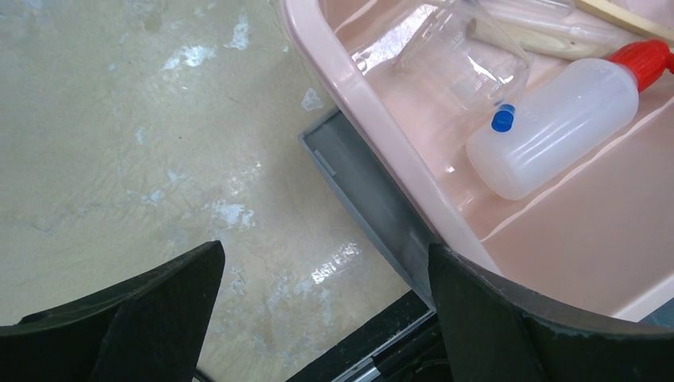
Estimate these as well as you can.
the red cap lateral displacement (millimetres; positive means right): 219
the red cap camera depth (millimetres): 235
